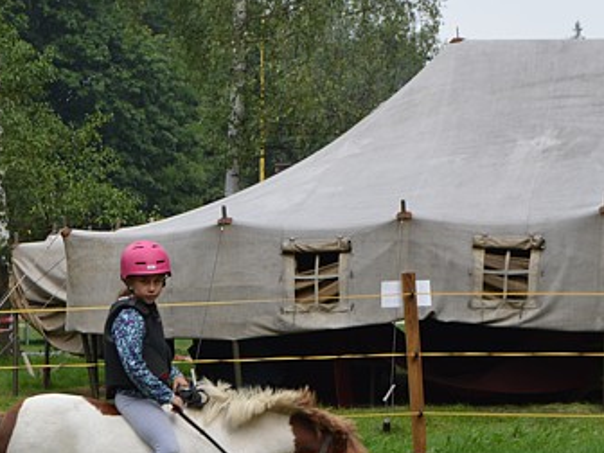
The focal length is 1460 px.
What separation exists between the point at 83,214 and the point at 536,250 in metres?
9.01

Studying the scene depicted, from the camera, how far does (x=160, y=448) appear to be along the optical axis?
742cm

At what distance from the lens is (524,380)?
16818 mm

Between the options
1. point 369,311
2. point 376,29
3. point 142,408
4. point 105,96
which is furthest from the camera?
point 105,96

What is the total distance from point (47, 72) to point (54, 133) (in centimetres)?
97

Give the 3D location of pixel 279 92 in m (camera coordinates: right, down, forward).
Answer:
(-0.42, -2.44, 26.99)

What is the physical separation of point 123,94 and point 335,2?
74.1 ft

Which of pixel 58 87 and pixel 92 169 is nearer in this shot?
pixel 92 169

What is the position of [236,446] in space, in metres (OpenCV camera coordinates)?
(-0.34, 1.16, 7.67)

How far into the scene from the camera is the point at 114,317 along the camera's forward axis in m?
7.58

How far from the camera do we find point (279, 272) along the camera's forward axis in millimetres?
17084

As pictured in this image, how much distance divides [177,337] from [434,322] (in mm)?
3013

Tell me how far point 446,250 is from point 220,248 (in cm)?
264

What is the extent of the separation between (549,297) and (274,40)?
11.6 metres

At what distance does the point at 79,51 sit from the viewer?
48.9 m

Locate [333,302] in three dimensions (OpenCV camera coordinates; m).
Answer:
(0.36, 0.88, 16.87)

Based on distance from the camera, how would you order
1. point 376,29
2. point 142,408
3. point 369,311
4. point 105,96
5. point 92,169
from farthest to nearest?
point 105,96
point 376,29
point 92,169
point 369,311
point 142,408

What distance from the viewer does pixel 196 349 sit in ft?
59.6

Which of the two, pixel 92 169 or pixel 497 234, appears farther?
pixel 92 169

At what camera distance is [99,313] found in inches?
684

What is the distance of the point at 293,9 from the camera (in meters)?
27.4

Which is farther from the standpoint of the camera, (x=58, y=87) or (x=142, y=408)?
(x=58, y=87)

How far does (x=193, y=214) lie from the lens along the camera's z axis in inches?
723
